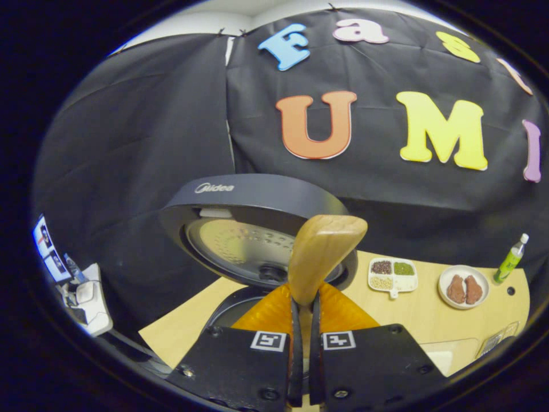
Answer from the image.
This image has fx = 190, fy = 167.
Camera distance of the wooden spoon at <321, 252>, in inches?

Roughly 3.5 inches

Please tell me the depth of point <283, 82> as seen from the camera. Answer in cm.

Roughly 61.4 centimeters

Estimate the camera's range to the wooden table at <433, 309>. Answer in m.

Roughly 0.271 meters

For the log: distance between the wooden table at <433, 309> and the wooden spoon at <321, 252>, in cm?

Roughly 51.5 centimeters

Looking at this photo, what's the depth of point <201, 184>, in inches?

Roughly 6.0 inches

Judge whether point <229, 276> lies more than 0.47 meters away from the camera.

No

